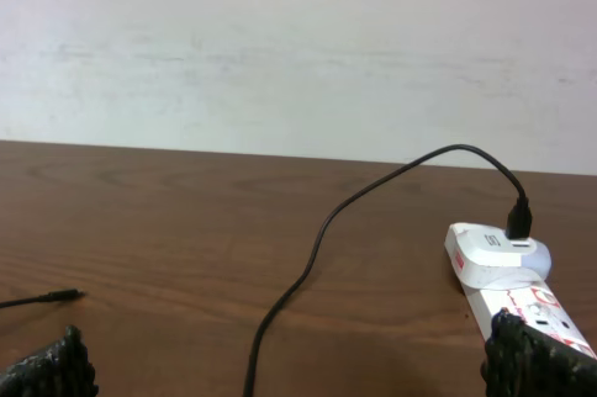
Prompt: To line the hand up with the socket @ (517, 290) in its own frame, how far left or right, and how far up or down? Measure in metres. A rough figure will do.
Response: right: 0.19, down: 0.11

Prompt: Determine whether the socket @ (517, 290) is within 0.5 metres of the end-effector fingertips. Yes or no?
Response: yes

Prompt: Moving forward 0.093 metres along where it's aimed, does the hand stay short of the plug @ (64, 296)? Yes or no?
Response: yes

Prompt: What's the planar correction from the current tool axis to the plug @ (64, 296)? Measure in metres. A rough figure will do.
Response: left: 0.19, down: 0.13

